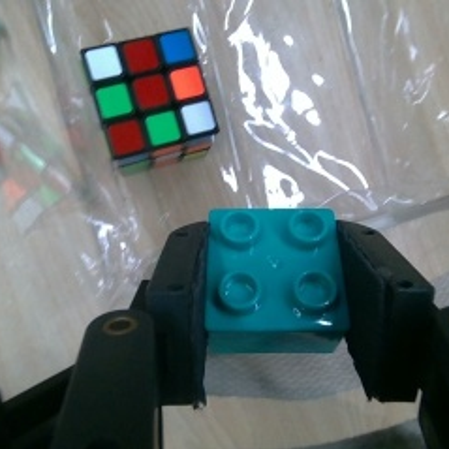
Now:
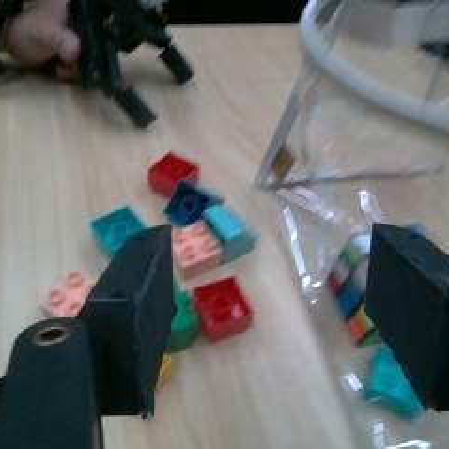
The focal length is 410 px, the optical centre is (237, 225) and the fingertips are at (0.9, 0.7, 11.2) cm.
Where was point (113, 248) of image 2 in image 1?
out of view
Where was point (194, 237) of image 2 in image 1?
out of view
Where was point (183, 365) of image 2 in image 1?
out of view
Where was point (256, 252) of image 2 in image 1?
[1, 45]
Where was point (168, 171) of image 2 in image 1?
out of view
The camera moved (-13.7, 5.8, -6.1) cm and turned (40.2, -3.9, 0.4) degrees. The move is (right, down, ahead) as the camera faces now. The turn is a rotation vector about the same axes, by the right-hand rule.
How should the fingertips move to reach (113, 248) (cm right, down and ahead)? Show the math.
In image 1: out of view, so can't triangulate
Estimated depth ≈ 27.8 cm
Right of the camera = (x − centre x) × depth / focal length = (113 − 237) × 27.8 / 410 = -8.4 cm
Down from the camera = (y − centre y) × depth / focal length = (248 − 225) × 27.8 / 410 = 1.6 cm
Offset = (right, down, depth) − fingertips = (-8.4, 1.6, 27.8) − (0.9, 0.7, 11.2) = (-9.3, 0.9, 16.6) cm
Between the fingers? no
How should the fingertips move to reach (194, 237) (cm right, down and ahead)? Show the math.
In image 1: out of view, so can't triangulate
Estimated depth ≈ 29.8 cm
Right of the camera = (x − centre x) × depth / focal length = (194 − 237) × 29.8 / 410 = -3.1 cm
Down from the camera = (y − centre y) × depth / focal length = (237 − 225) × 29.8 / 410 = 0.9 cm
Offset = (right, down, depth) − fingertips = (-3.1, 0.9, 29.8) − (0.9, 0.7, 11.2) = (-4.0, 0.2, 18.6) cm
Between the fingers? no
